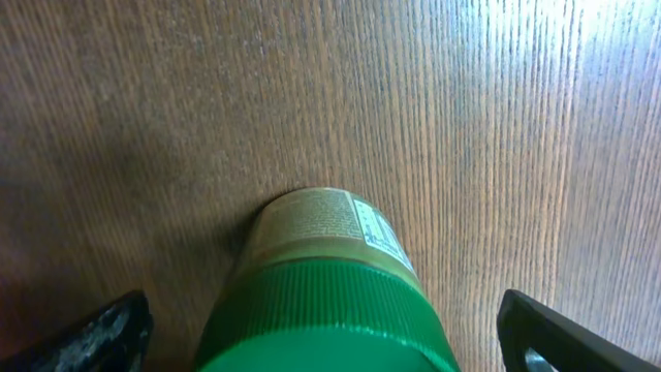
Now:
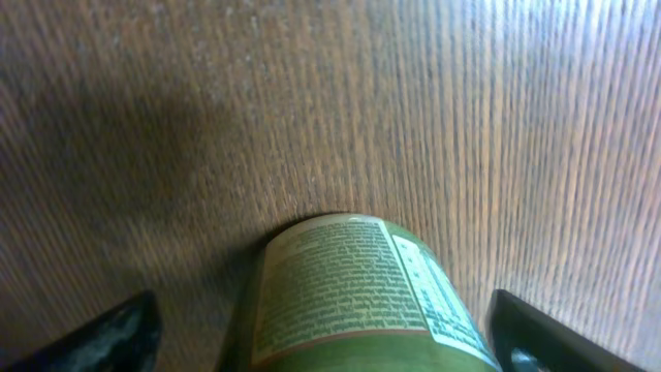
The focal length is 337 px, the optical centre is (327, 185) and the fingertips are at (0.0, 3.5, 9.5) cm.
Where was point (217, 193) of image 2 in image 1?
[228, 172]
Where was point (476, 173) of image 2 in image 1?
[418, 160]
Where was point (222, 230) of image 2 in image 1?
[230, 200]
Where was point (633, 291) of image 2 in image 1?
[546, 260]
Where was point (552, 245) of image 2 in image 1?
[480, 220]
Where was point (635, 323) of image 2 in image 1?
[551, 288]
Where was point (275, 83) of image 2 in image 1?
[274, 91]
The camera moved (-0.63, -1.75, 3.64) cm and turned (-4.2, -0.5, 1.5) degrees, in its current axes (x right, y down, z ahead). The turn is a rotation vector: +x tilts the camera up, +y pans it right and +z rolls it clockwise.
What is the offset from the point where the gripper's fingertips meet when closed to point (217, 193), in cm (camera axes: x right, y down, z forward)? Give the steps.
Match in image 1: (228, 172)
Lens distortion: small
Without the rotation = (228, 172) rotated by (4.2, 0.5, -1.5) degrees = (230, 150)
Disparity in y = 150 − 193 = -43 px
Pixels from centre = 150 − 185 = -35 px
Depth = (focal length × move down − pixels from centre × move ahead) / disparity = (337 × (-1.75) − (-35) × 3.64) / (-43) = (-589.75 − (-127.4)) / (-43) = -462.35 / (-43) = 10.8 cm
Right of the camera = (x − centre x) × depth / focal length = (217 − 327) × 10.8 / 337 = -3.5 cm
Down from the camera = (y − centre y) × depth / focal length = (193 − 185) × 10.8 / 337 = 0.3 cm
Offset = (right, down, depth) − fingertips = (-3.5, 0.3, 10.8) − (0.0, 3.5, 9.5) = (-3.5, -3.2, 1.3) cm
Between the fingers? no
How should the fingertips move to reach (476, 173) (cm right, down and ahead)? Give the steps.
Match in image 1: (418, 160)
Lens distortion: small
Without the rotation = (418, 160) rotated by (4.2, 0.5, -1.5) degrees = (421, 132)
Disparity in x = 421 − 476 = -55 px
Pixels from centre = 421 − 327 = 94 px
Depth = (focal length × move right − pixels from centre × move ahead) / disparity = (337 × (-0.63) − 94 × 3.64) / (-55) = (-212.31 − 342.16) / (-55) = -554.47 / (-55) = 10.1 cm
Right of the camera = (x − centre x) × depth / focal length = (476 − 327) × 10.1 / 337 = 4.5 cm
Down from the camera = (y − centre y) × depth / focal length = (173 − 185) × 10.1 / 337 = -0.4 cm
Offset = (right, down, depth) − fingertips = (4.5, -0.4, 10.1) − (0.0, 3.5, 9.5) = (4.5, -3.9, 0.6) cm
Between the fingers? no
